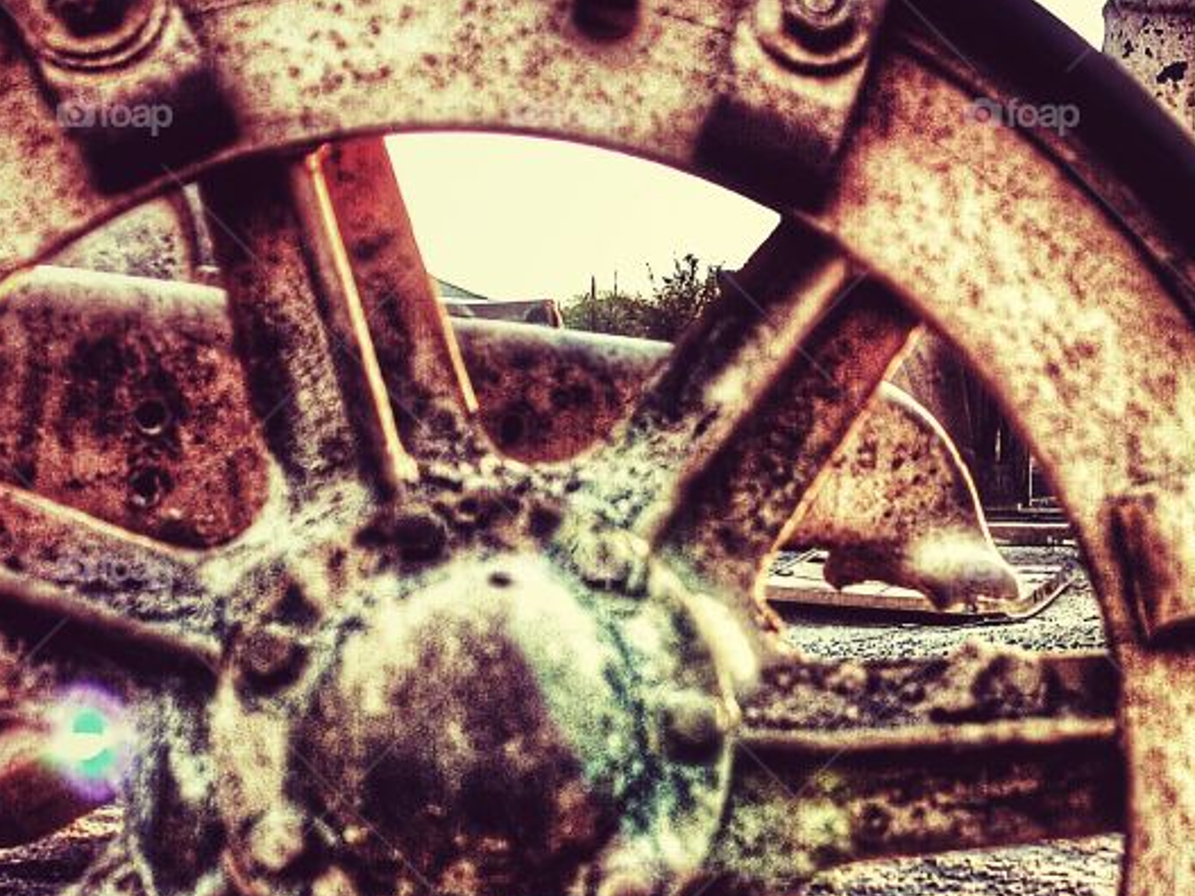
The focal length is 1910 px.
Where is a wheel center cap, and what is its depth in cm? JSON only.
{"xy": [475, 770], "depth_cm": 56.8}
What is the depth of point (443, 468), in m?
0.624
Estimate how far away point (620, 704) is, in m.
0.583
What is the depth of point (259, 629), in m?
0.595
